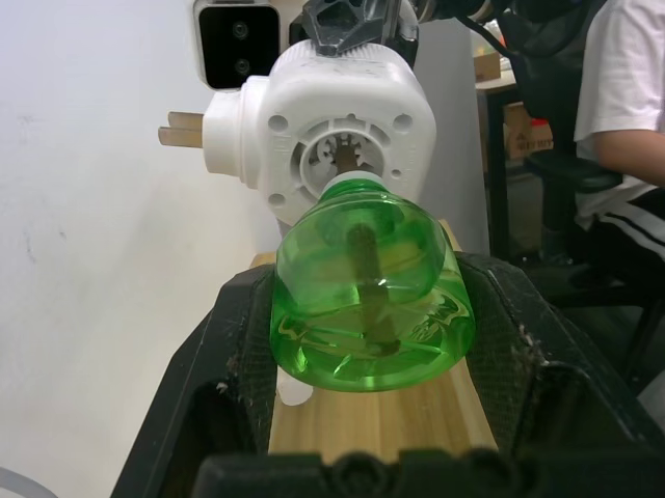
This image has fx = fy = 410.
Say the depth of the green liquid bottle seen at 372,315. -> 3.3 in from the camera.
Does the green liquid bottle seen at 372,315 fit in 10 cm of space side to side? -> Yes.
